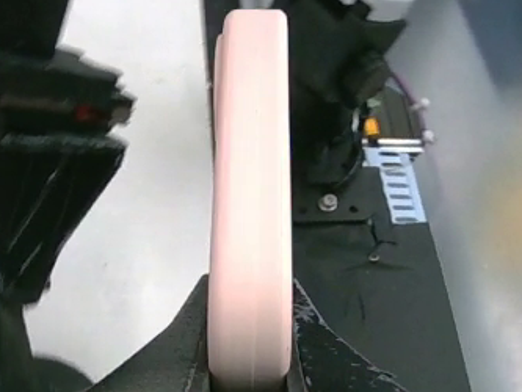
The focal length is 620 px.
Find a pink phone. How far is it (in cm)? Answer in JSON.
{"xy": [250, 312], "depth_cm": 9.0}
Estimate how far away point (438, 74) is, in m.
0.579
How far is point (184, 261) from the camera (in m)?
0.449
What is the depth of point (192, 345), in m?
0.099
